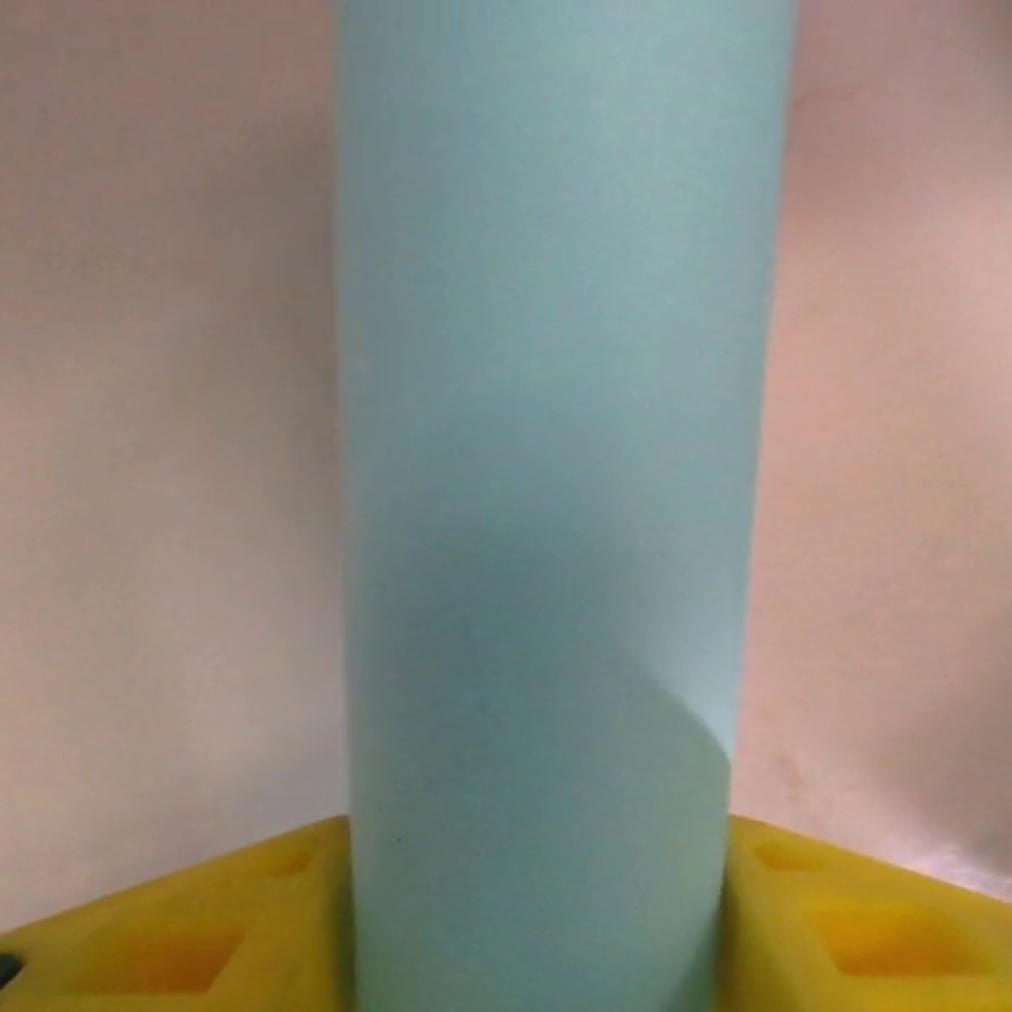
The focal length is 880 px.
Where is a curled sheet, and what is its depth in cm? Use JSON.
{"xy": [551, 446], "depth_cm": 6.2}
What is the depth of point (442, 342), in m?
0.062
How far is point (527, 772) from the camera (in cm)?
6.6
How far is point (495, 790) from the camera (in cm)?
6.7
